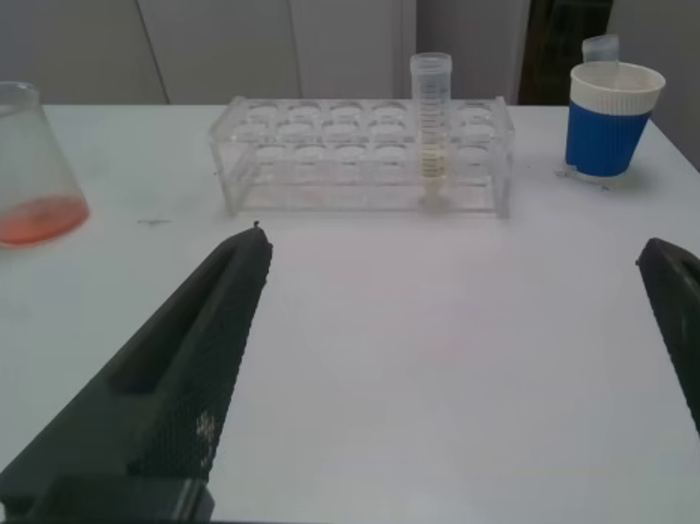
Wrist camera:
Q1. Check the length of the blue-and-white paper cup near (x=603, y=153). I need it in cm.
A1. About 10cm

